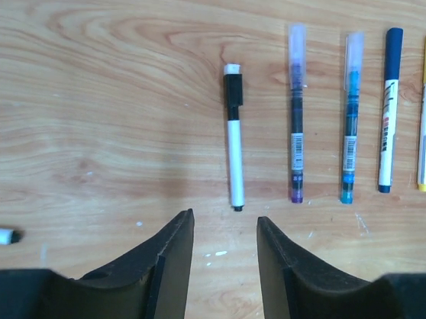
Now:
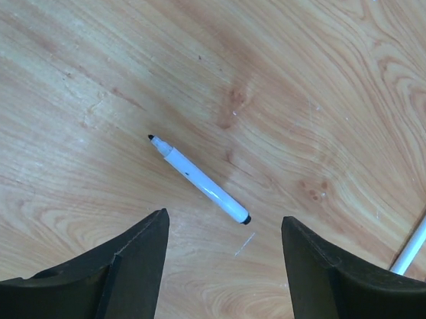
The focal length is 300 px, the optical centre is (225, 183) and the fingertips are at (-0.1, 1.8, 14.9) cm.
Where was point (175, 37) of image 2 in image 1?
out of view
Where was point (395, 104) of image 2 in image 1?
[100, 50]
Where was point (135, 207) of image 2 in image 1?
out of view
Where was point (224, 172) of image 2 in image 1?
out of view
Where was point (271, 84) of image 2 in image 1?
out of view
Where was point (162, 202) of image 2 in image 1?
out of view
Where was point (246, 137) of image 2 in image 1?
out of view
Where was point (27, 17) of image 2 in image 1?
out of view
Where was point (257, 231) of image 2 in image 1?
[46, 240]
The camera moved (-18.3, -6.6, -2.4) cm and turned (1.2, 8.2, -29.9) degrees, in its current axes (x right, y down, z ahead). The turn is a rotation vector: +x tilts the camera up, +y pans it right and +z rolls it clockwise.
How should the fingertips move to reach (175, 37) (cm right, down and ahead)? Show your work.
Match in image 1: out of view, so can't triangulate
Depth by eye ~ 16.4 cm
Right of the camera = (x - centre x) * depth / focal length = (175 - 225) * 16.4 / 300 = -2.7 cm
Down from the camera = (y - centre y) * depth / focal length = (37 - 183) * 16.4 / 300 = -8.0 cm
From the fingertips = (right, down, depth) - fingertips = (-2.7, -8.0, 16.4) - (-0.1, 1.8, 14.9) = (-2.6, -9.8, 1.5) cm
Between the fingers? no
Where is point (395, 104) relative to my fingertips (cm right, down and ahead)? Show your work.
Match in image 1: (100, 50)
Lens distortion: small
With the camera's turn undone = (100, 50) rotated by (-1.2, -8.2, 29.9) degrees = (138, -7)
Disparity in x = 138 - 395 = -257 px
Pixels from centre = 138 - 225 = -87 px
Depth = (focal length * move right - pixels from centre * move ahead) / disparity = (300 * (-18.3) - (-87) * (-2.4)) / (-257) = (-5490 - 208.8) / (-257) = -5698.8 / (-257) = 22.2 cm
Right of the camera ~ 12.8 cm
Down from the camera ~ -6.0 cm
From the fingertips = (right, down, depth) - fingertips = (12.8, -6.0, 22.2) - (-0.1, 1.8, 14.9) = (12.9, -7.8, 7.3) cm
Between the fingers? no
